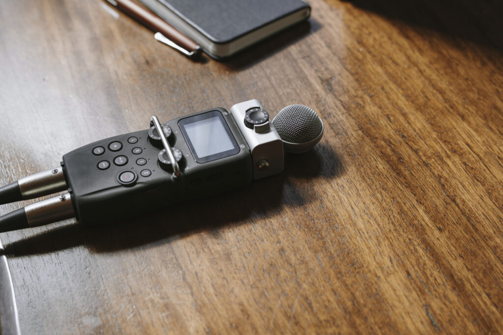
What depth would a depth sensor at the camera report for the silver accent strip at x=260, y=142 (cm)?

55.0

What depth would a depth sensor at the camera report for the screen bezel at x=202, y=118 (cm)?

57.3

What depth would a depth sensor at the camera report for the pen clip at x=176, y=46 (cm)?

68.5

